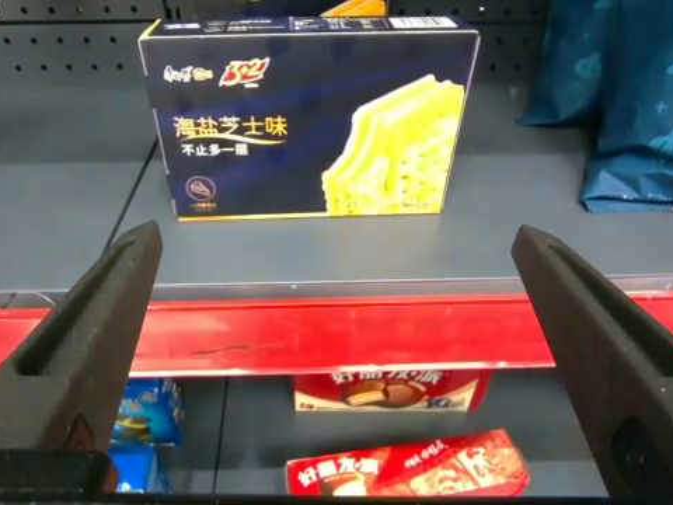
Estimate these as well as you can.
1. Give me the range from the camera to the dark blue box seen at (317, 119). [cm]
23.3 cm
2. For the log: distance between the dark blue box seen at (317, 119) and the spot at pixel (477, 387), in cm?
47.9 cm
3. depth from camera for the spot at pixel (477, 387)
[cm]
60.1 cm
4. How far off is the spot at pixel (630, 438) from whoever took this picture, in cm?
8.1 cm
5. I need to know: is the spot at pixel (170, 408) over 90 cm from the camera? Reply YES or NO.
NO
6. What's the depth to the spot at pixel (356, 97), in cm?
22.8 cm
